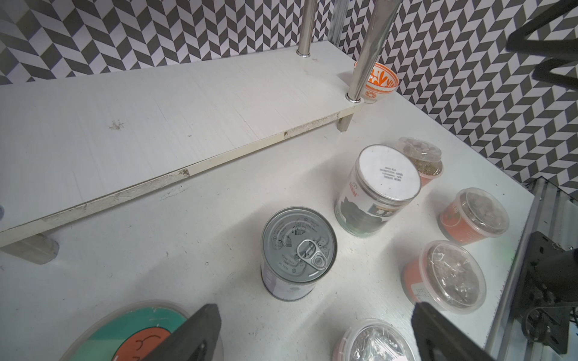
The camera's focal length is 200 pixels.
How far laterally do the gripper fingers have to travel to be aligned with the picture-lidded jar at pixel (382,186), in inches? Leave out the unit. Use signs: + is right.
+3.5
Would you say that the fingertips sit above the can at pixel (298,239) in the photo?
no
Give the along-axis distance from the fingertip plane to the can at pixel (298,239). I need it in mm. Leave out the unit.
94
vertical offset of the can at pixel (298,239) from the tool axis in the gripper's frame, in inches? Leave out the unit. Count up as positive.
-1.6
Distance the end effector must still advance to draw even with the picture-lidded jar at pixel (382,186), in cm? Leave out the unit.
15.0
